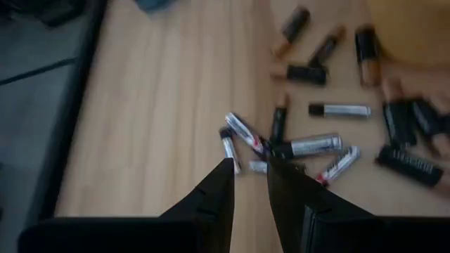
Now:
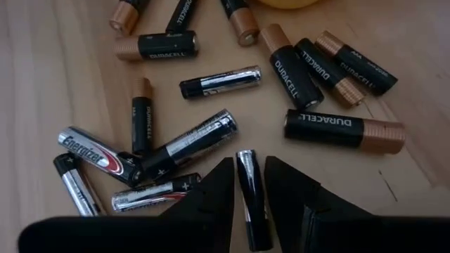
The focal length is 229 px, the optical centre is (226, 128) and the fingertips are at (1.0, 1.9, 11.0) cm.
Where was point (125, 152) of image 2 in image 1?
[262, 137]
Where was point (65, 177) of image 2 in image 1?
[224, 140]
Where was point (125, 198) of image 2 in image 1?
[258, 164]
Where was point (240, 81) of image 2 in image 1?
[353, 114]
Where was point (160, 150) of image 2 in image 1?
[287, 144]
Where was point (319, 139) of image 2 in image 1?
[401, 170]
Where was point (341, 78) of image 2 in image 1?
[438, 132]
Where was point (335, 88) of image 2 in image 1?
[430, 138]
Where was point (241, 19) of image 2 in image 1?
[368, 67]
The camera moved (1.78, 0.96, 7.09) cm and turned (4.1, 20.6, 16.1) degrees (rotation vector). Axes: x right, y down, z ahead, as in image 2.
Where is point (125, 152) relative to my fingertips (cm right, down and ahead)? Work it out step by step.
In image 1: (262, 137)
Lens distortion: small
Without the rotation = (262, 137) rotated by (-4.1, -20.6, -16.1) degrees = (183, 155)
Parallax in x = 183 - 125 = 58 px
Pixels from centre = 183 - 226 = -43 px
Depth = (focal length * move right - pixels from centre * move ahead) / parallax = (229 * 1.78 - (-43) * 7.09) / 58 = (407.62 - (-304.87)) / 58 = 712.49 / 58 = 12.3 cm
Right of the camera = (x - centre x) * depth / focal length = (125 - 226) * 12.3 / 229 = -5.4 cm
Down from the camera = (y - centre y) * depth / focal length = (152 - 128) * 12.3 / 229 = 1.3 cm
From the fingertips = (right, down, depth) - fingertips = (-5.4, 1.3, 12.3) - (1.0, 1.9, 11.0) = (-6.4, -0.6, 1.3) cm
Between the fingers? no
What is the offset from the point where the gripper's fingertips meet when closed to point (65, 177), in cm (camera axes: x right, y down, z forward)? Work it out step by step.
In image 1: (224, 140)
Lens distortion: small
Without the rotation = (224, 140) rotated by (-4.1, -20.6, -16.1) degrees = (145, 170)
Parallax in x = 145 - 65 = 80 px
Pixels from centre = 145 - 226 = -81 px
Depth = (focal length * move right - pixels from centre * move ahead) / parallax = (229 * 1.78 - (-81) * 7.09) / 80 = (407.62 - (-574.29)) / 80 = 981.91 / 80 = 12.3 cm
Right of the camera ≈ -8.8 cm
Down from the camera ≈ 2.7 cm
From the fingertips = (right, down, depth) - fingertips = (-8.8, 2.7, 12.3) - (1.0, 1.9, 11.0) = (-9.8, 0.8, 1.3) cm
Between the fingers? no
